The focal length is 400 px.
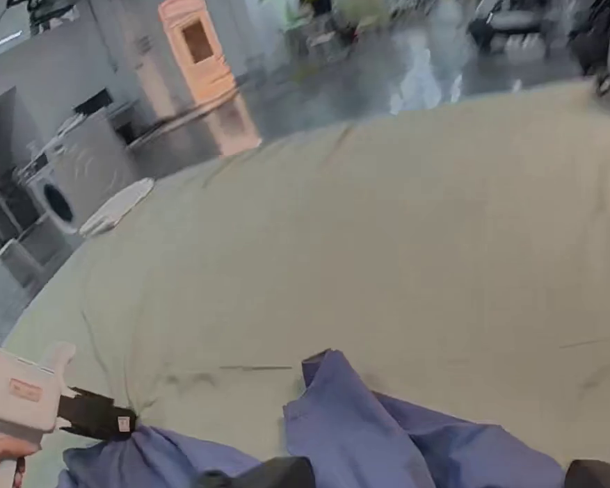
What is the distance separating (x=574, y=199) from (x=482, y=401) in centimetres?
31.0

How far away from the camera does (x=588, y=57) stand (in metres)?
1.775

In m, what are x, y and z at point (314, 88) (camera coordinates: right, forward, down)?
(0.017, 4.429, -1.780)

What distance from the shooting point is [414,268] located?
1.435 feet

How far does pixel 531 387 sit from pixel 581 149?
1.436ft

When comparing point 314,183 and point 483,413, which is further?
point 314,183

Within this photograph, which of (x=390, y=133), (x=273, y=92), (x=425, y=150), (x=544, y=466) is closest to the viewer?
(x=544, y=466)

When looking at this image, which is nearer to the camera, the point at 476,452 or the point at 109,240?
the point at 476,452

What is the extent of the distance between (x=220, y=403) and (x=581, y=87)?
94.7 centimetres

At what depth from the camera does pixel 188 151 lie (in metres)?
4.501

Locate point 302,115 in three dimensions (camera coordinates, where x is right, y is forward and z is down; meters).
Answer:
(-0.074, 3.580, -1.167)

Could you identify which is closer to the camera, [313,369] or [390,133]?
[313,369]

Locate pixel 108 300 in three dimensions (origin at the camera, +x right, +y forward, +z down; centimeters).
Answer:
(-40.7, 75.8, 9.9)

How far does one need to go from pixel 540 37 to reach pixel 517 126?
2883 mm

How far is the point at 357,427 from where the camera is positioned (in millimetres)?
287

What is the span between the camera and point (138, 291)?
719mm

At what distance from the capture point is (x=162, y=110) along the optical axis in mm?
7182

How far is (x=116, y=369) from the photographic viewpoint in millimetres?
552

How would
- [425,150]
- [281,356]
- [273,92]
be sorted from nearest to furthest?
[281,356] → [425,150] → [273,92]

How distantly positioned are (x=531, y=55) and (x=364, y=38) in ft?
12.622

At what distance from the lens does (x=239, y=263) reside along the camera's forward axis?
61.9 centimetres

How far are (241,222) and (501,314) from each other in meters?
0.522

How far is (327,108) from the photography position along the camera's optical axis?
3.449m
